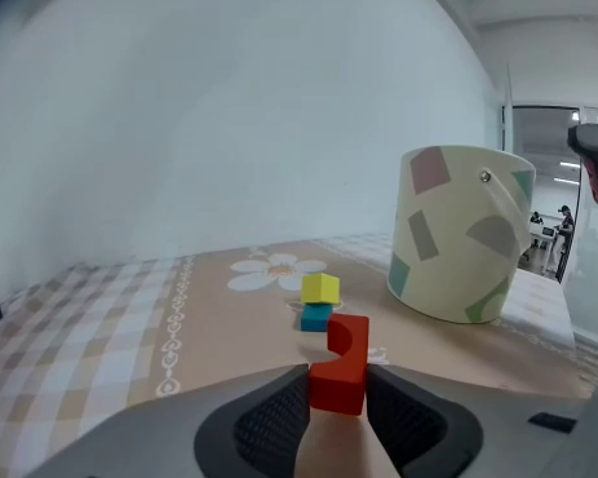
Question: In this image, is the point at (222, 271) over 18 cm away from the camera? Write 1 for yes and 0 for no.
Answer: 1

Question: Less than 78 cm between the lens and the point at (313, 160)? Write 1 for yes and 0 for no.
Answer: 1

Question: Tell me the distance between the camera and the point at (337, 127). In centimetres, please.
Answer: Around 57.7 cm.

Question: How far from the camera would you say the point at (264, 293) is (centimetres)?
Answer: Around 25.8 cm.

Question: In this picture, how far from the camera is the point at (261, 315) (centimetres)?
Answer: Around 20.7 cm.

